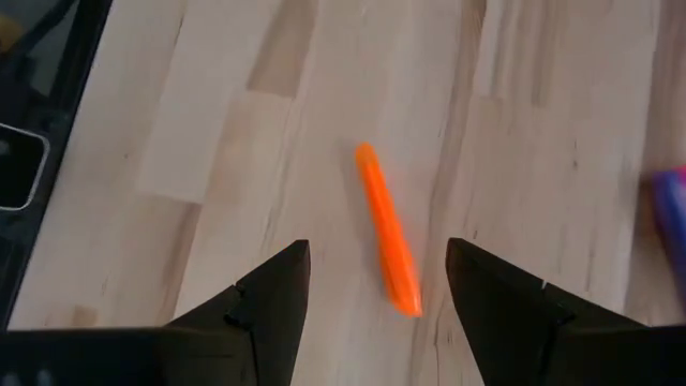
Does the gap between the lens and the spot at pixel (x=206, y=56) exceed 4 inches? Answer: yes
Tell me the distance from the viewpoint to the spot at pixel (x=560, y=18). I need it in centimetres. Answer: It's roughly 19.0 centimetres from the lens.
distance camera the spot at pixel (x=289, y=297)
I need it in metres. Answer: Roughly 0.081 metres from the viewpoint.
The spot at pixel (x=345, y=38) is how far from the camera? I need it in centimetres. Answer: Roughly 20.1 centimetres.
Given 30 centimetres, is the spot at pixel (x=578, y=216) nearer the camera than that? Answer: yes
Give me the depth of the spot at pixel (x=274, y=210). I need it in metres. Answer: 0.190 metres.
